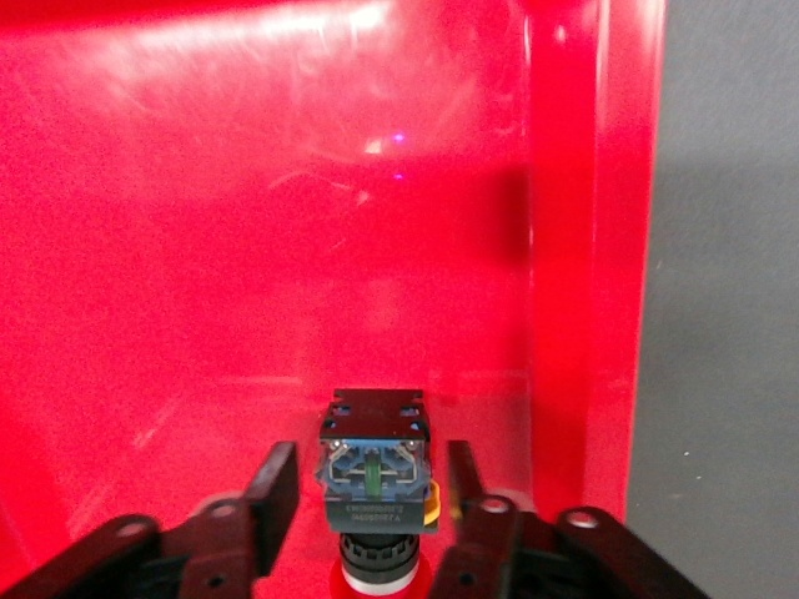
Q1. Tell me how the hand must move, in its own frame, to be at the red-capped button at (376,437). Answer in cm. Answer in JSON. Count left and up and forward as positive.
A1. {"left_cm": -0.2, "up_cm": 2.2, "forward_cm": -1.3}

